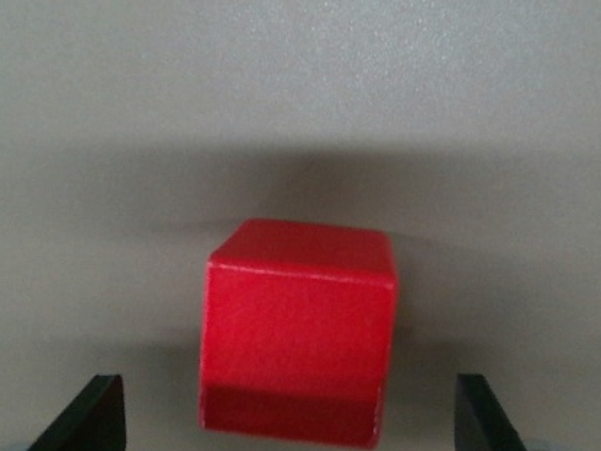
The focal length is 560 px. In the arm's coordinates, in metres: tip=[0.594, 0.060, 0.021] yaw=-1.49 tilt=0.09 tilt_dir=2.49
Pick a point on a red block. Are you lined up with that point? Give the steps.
Red block: pixel (300, 293)
Spot straight below the gripper: (290, 388)
Gap right in the image ≈ 0.006 m
Gap up in the image ≈ 0.036 m
Image right, in the arm's axes = (cos(yaw), sin(yaw)) = (cos(-1.49), sin(-1.49)) = (0.081, -0.997)
Image up, in the arm's axes = (-sin(yaw), cos(yaw)) = (0.997, 0.081)
Move = gap right * image right + gap up * image up = 0.006 * (0.081, -0.997) + 0.036 * (0.997, 0.081) = (0.036, -0.003) m
Goal = tip + move = (0.594, 0.060) + (0.036, -0.003) = (0.630, 0.057) m
Distance to move = sqrt(0.036^2 + (-0.003)^2) = 0.036 m
Lined up (within 0.02 m)? 0.036 >= 0.02, so no
